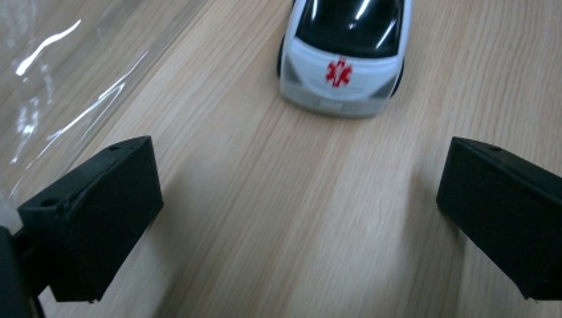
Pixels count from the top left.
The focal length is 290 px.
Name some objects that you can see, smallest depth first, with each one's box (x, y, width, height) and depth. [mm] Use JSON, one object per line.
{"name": "white toy car", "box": [277, 0, 135, 117], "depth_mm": 99}
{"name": "clear plastic bag", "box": [0, 0, 204, 231], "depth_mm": 115}

